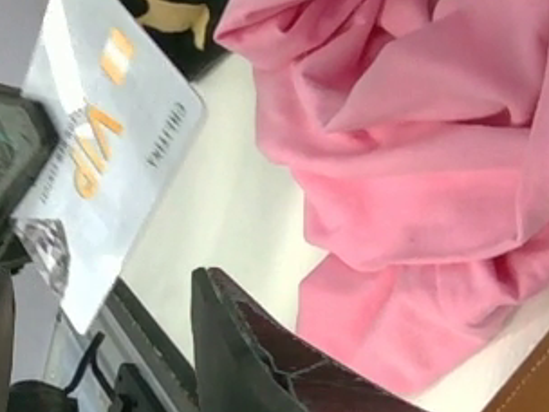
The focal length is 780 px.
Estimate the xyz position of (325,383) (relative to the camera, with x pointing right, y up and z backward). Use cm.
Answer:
(0.5, -2.0, -9.2)

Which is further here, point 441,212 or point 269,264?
point 269,264

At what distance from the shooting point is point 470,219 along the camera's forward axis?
13.87 inches

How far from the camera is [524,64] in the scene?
31.4cm

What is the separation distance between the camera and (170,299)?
2.112 ft

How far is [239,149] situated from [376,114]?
0.761 ft

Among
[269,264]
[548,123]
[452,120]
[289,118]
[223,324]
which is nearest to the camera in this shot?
[223,324]

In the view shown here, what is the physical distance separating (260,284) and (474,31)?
252mm

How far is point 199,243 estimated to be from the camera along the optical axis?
2.000ft

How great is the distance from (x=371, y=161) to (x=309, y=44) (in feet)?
0.29

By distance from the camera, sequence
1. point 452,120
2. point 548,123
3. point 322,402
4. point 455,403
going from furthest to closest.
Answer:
point 455,403 → point 452,120 → point 548,123 → point 322,402

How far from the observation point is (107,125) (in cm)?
17.2

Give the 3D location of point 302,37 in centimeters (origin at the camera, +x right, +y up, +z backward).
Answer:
(1.3, 9.0, -42.7)

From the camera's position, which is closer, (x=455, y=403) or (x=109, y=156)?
(x=109, y=156)

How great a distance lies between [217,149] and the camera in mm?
606

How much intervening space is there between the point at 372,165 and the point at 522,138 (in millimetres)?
81

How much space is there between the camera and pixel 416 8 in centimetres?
41.2

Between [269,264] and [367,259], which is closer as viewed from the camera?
[367,259]

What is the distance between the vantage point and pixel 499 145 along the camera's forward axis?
1.062ft

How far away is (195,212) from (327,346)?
0.723ft

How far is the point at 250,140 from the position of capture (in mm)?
565

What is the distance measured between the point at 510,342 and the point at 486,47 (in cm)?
12.6

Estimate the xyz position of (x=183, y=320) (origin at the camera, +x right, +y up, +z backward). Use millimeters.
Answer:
(-73, -90, -618)
